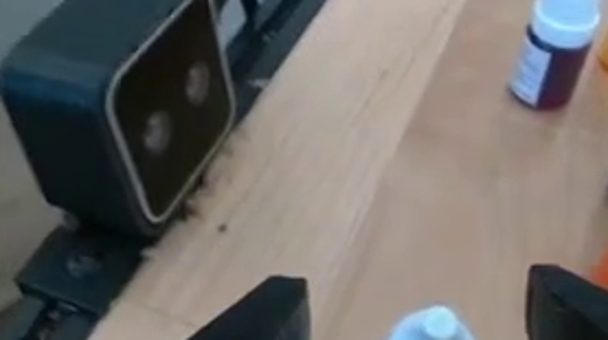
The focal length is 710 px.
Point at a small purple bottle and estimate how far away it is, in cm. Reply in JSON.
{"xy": [565, 20], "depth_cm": 18.9}
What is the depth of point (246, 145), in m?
0.195
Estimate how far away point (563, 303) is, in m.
0.091
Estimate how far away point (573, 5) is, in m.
0.186
